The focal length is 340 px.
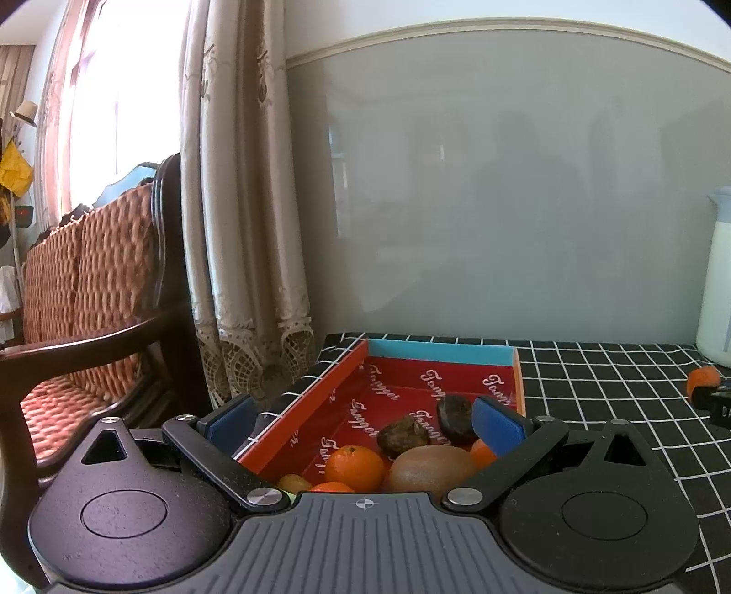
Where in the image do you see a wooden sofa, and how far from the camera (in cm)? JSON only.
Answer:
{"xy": [92, 292], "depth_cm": 66.9}

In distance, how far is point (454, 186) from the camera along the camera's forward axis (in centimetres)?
49.7

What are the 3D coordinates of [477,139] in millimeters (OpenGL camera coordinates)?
(172, 279, -463)

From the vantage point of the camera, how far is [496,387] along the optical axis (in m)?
0.34

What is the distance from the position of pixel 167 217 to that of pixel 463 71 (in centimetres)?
59.8

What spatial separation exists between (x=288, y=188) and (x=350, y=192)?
0.11 meters

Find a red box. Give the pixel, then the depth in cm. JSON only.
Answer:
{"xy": [319, 392], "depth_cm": 28.2}

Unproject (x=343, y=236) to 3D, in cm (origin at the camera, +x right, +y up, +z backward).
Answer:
(-4.1, 14.1, -58.6)

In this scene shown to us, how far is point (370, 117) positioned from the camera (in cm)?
51.2

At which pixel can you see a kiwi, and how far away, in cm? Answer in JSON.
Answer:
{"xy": [429, 468], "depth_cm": 19.6}

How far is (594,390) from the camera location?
1.065 feet

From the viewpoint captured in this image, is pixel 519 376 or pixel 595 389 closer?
pixel 519 376

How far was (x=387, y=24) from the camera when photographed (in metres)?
0.45

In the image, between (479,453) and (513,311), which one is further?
(513,311)

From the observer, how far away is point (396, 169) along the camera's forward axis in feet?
1.71

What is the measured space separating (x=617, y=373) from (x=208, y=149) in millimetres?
674

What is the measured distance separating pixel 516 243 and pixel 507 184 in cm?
9.3

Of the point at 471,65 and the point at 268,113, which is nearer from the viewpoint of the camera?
the point at 471,65

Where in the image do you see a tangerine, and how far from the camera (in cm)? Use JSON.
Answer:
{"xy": [354, 465], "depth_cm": 21.0}

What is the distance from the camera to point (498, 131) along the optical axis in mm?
447

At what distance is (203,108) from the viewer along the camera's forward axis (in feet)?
1.42
